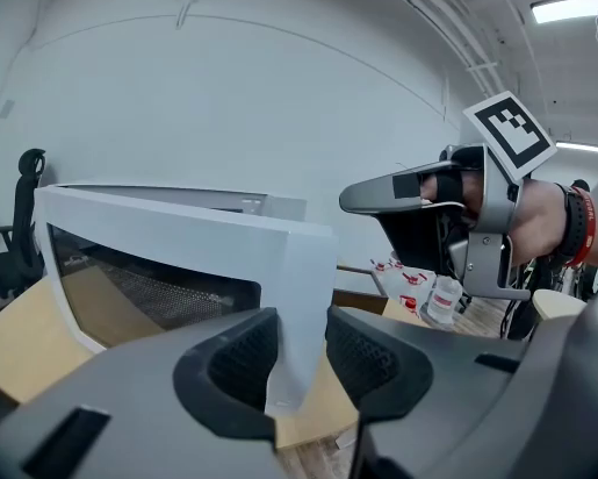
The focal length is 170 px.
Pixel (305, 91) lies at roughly 1002 mm from the camera.
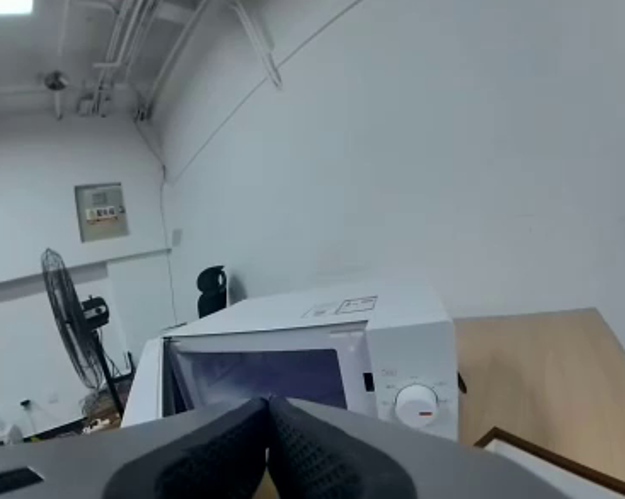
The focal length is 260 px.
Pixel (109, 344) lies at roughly 1951 mm from the camera.
